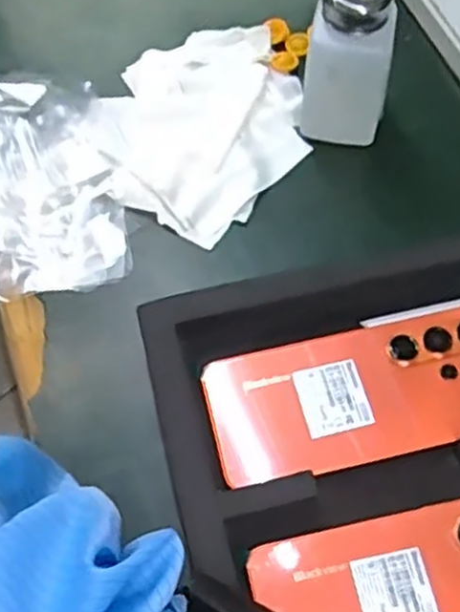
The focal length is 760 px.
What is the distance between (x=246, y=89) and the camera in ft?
1.78

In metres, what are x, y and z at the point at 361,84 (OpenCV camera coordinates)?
(0.085, -0.142, 0.500)

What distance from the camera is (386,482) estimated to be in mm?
389

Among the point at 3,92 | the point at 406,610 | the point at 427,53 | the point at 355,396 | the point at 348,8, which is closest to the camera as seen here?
the point at 406,610

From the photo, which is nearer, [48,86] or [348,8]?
[348,8]

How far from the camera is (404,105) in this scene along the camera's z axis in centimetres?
54.4

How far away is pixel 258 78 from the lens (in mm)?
548

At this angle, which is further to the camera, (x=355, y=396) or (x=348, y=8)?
(x=348, y=8)

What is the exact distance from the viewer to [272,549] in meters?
0.37

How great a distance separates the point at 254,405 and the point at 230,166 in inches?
7.18

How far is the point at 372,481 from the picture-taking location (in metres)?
0.39

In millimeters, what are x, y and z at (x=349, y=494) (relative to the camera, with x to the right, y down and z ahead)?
(62, 98, 386)

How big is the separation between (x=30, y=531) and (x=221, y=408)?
14.8 cm

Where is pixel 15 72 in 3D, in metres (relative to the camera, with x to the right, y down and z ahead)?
(-0.155, -0.169, 0.572)

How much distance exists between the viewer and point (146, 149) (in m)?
0.53

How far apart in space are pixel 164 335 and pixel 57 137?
18.6cm

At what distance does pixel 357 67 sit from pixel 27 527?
0.35 meters

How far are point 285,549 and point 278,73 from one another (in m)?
0.35

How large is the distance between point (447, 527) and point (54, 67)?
0.43 m

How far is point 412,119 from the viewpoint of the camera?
536mm

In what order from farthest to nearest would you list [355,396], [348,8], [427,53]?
[427,53] → [348,8] → [355,396]

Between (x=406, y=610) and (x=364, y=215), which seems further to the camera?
(x=364, y=215)

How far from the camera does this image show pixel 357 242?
1.507ft
